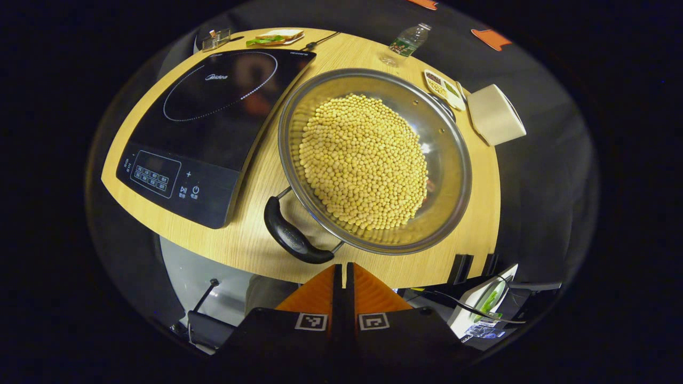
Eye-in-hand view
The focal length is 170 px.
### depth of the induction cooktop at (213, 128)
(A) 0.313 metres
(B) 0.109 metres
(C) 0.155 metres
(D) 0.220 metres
B

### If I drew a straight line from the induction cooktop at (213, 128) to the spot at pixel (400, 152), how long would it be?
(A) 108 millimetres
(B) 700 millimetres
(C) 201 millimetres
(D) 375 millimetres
C

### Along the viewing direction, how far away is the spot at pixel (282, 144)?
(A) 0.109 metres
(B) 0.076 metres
A

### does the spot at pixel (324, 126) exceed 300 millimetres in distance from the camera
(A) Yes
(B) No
B

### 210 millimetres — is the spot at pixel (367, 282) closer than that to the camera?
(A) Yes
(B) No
A

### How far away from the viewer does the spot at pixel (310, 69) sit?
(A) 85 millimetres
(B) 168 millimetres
B

